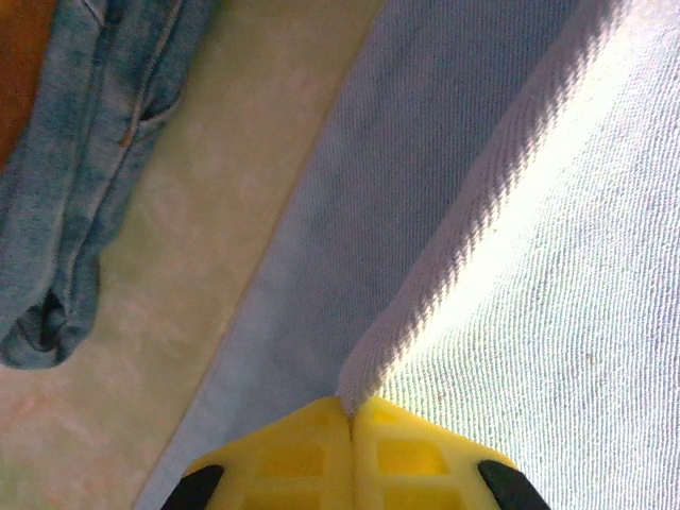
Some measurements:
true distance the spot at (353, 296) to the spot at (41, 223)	13.7 centimetres.
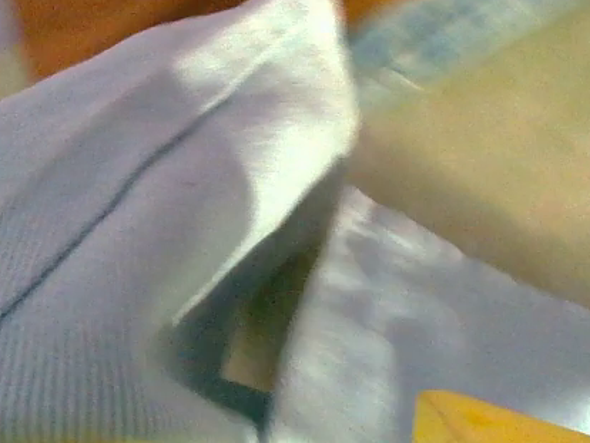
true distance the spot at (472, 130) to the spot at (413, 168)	3.7 centimetres.
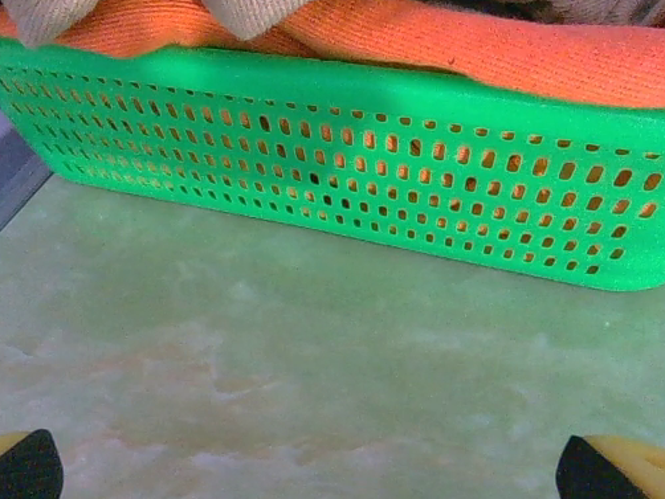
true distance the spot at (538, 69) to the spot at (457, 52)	1.8 centimetres.
